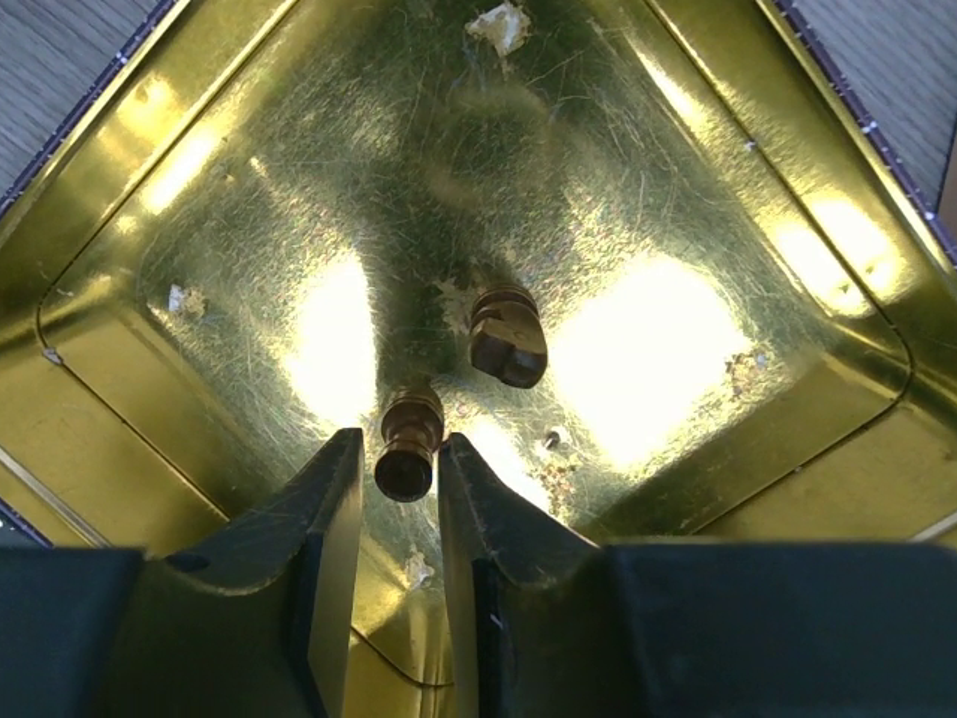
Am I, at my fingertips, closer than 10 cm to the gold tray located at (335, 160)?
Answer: Yep
